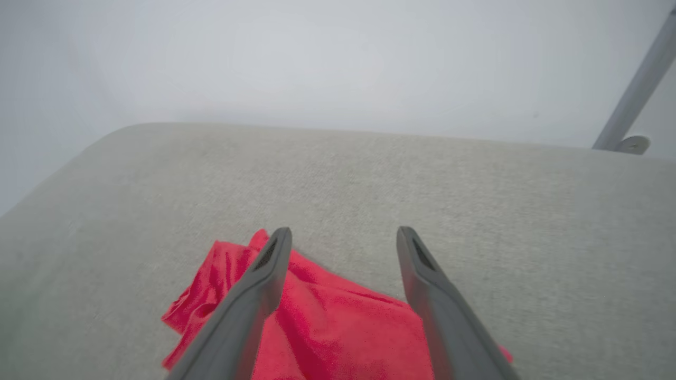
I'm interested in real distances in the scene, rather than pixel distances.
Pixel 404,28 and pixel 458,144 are 21.9 centimeters apart.
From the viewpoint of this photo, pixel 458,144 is 32.9 centimeters away.
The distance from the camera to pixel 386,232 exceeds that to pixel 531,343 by 7.5 centimeters.
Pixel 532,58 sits 38.0 centimeters from the camera.
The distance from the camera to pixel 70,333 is 24.2 centimeters.
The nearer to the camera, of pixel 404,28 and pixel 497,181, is pixel 497,181.
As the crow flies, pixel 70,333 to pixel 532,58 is 66.5 centimeters.
